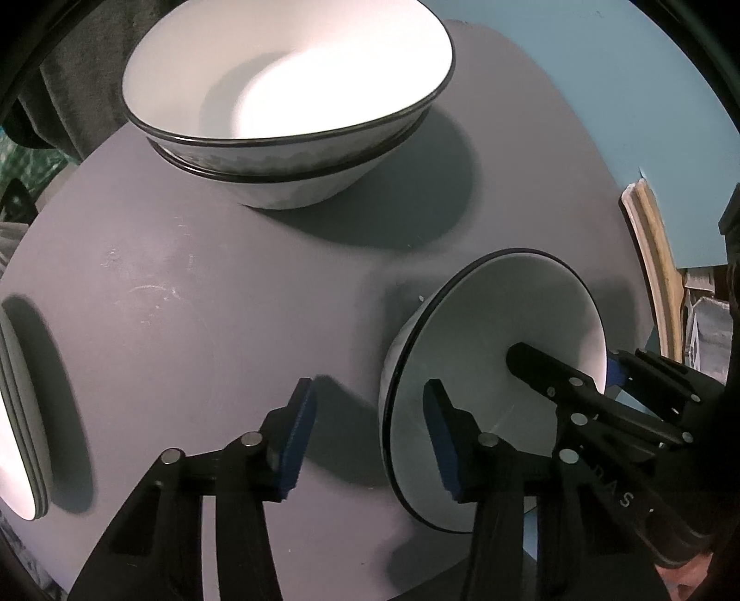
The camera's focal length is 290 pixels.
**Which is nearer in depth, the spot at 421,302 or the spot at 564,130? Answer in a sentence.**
It looks like the spot at 421,302 is nearer.

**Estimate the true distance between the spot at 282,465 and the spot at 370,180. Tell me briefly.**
Roughly 5.0 in in a straight line.

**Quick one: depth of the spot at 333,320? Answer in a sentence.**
I'd estimate 4.9 in.

